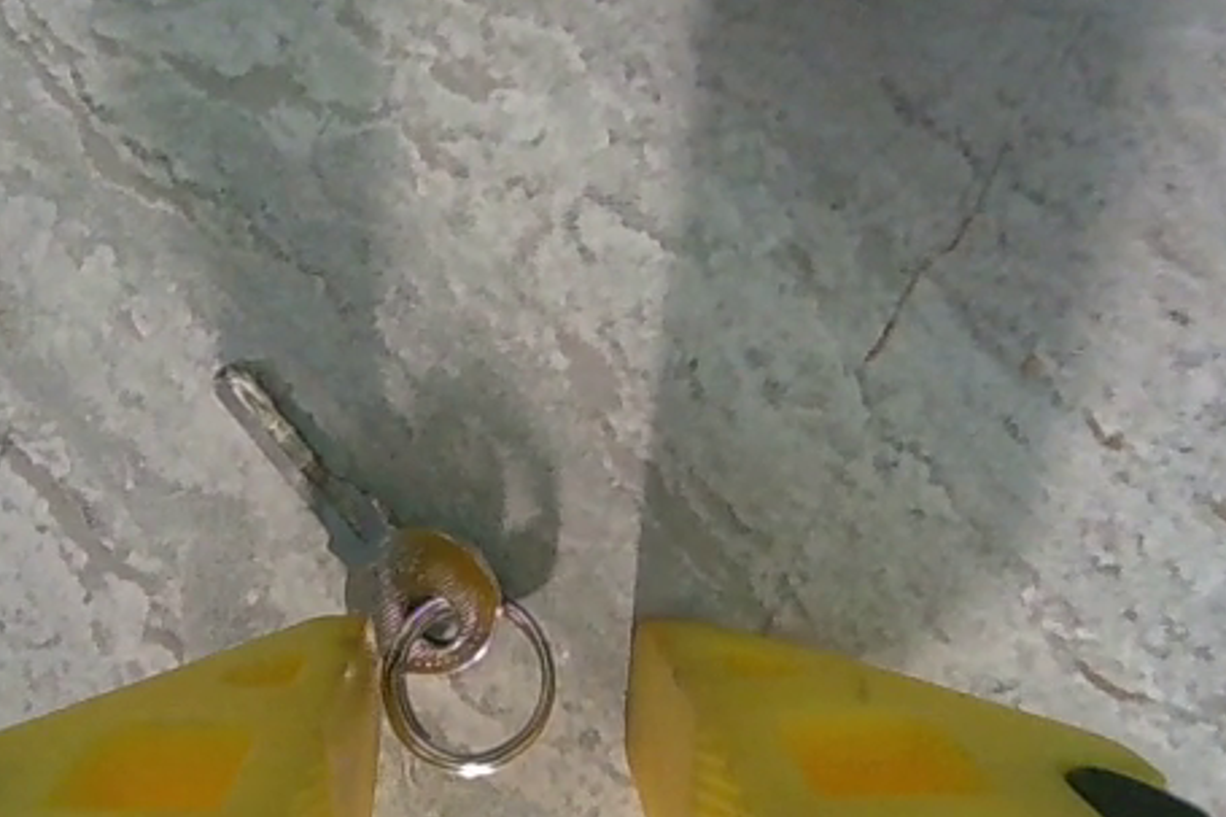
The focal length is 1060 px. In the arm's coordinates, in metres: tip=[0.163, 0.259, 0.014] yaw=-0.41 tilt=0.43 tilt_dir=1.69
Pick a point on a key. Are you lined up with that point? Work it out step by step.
Key: pixel (346, 502)
Spot straight below the gripper: (520, 653)
Error right in the picture ≈ -0.017 m
Error up in the picture ≈ 0.013 m
Picture right, in the arm's axes = (cos(yaw), sin(yaw)) = (cos(-0.41), sin(-0.41)) = (0.917, -0.399)
Picture up, in the arm's axes = (-sin(yaw), cos(yaw)) = (0.399, 0.917)
Move = error right · picture right + error up · picture up = -0.017 · (0.917, -0.399) + 0.013 · (0.399, 0.917) = (-0.010, 0.019) m
New position = tip + move = (0.163, 0.259) + (-0.010, 0.019) = (0.153, 0.278) m
Distance to move = √((-0.010)² + 0.019²) = 0.021 m
Lined up (within 0.02 m)? 0.021 ≥ 0.02, so no
